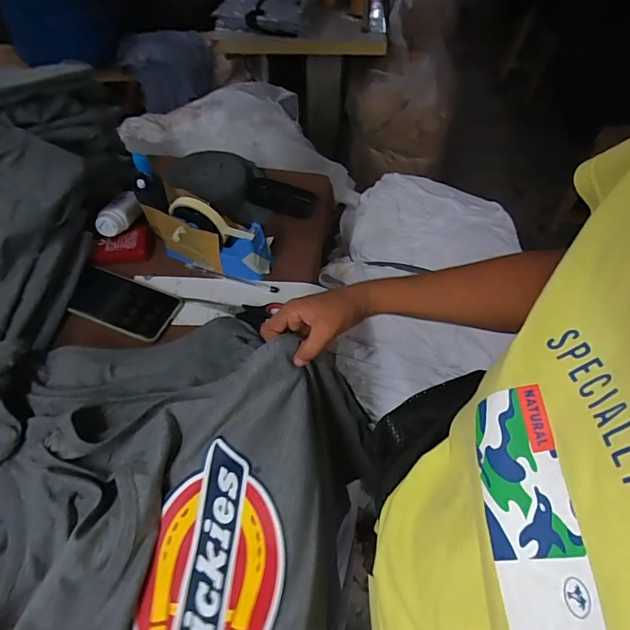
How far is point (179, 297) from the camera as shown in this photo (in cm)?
59.0

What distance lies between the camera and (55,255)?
21.15 inches

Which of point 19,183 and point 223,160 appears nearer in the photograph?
point 19,183

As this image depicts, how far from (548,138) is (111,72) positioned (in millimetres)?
1744

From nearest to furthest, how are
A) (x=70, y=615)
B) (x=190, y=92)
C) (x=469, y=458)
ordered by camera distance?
(x=469, y=458)
(x=70, y=615)
(x=190, y=92)

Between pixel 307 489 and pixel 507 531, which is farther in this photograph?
pixel 307 489

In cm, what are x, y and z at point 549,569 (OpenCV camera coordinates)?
(9.9, 10.7, 17.3)

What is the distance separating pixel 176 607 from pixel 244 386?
201 millimetres

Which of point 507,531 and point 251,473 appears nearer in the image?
point 507,531

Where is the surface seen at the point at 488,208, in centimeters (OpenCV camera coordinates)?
(37.5, -23.0, 89.0)

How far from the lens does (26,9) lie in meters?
1.53

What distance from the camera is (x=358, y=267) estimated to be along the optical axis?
2.575ft

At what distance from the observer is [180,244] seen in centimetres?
59.6

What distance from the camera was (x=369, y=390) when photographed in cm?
69.4

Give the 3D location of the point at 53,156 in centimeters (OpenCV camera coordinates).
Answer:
(-31.8, -19.4, 50.1)

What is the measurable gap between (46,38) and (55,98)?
4.934 ft

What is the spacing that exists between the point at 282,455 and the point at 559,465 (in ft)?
0.94

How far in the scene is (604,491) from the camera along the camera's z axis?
168 mm

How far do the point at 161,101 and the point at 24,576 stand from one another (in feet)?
5.63

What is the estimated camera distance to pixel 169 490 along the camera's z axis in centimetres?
41.0

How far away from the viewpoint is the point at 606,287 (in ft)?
0.68

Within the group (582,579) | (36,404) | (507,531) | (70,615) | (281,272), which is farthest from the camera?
(281,272)

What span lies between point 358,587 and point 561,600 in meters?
1.10
